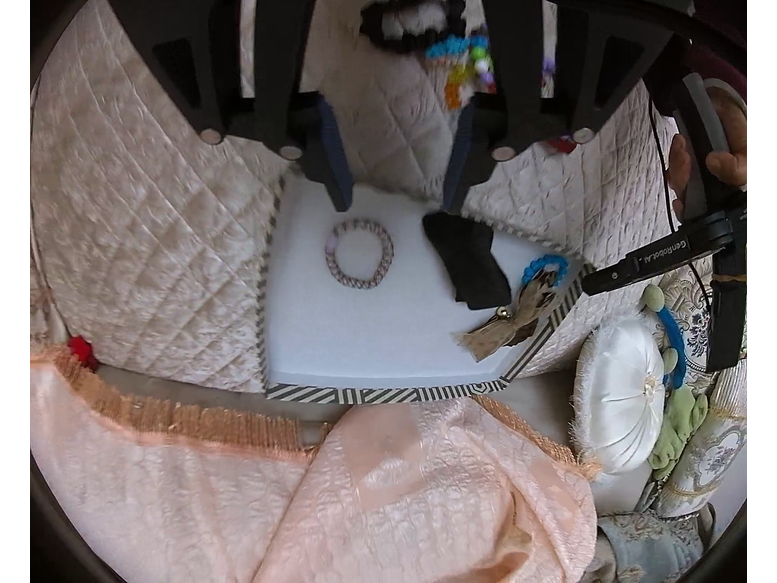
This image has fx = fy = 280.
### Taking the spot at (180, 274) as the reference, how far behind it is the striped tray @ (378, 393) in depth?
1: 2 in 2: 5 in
2: 5 in

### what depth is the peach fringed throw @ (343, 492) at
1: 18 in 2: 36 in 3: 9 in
3: 9 in

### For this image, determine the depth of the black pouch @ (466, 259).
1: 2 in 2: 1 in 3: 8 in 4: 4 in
3: 8 in

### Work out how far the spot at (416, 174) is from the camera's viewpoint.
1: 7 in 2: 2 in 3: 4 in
1: 7 in

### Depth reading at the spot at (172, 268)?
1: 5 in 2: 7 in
2: 7 in

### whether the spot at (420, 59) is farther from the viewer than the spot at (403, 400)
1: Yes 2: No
2: No

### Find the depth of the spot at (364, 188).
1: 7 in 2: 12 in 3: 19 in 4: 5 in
1: 7 in

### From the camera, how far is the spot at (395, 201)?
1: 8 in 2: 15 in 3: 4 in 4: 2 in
1: 8 in

